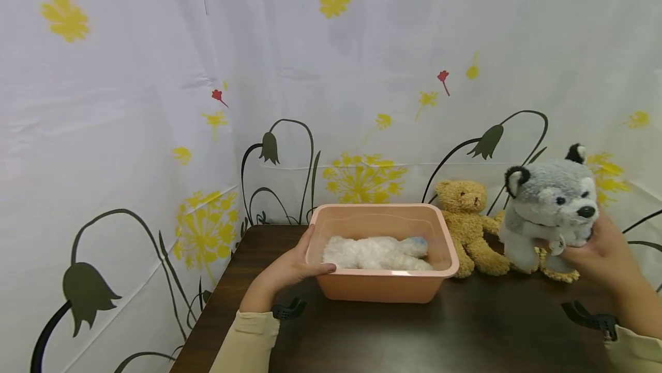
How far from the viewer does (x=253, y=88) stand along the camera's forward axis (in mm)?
623

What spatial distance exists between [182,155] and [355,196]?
1.584 feet

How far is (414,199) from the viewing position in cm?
81.2

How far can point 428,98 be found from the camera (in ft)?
2.051

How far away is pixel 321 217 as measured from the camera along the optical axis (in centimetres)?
65.0

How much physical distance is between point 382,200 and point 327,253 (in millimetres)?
274

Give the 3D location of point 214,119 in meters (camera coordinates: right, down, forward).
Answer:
(-0.301, -0.178, 0.598)

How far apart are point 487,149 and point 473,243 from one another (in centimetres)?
29.3

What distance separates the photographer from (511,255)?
0.481m

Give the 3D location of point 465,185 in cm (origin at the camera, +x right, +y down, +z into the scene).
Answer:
(35.4, -0.4, 72.0)

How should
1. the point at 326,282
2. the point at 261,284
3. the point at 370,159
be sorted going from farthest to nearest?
the point at 370,159 > the point at 326,282 > the point at 261,284

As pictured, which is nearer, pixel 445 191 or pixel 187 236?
pixel 187 236

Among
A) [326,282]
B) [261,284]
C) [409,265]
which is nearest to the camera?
[261,284]

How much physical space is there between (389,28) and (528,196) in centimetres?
45.6

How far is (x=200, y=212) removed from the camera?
643mm

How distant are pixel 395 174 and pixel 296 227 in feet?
1.308

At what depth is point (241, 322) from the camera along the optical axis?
43.4 cm

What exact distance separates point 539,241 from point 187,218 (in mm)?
746

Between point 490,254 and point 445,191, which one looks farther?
point 445,191

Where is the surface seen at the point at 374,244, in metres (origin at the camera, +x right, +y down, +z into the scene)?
(0.086, 0.164, 0.652)

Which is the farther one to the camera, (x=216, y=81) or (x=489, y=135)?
(x=489, y=135)

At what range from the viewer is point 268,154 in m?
0.743

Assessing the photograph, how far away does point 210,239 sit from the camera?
68.0cm
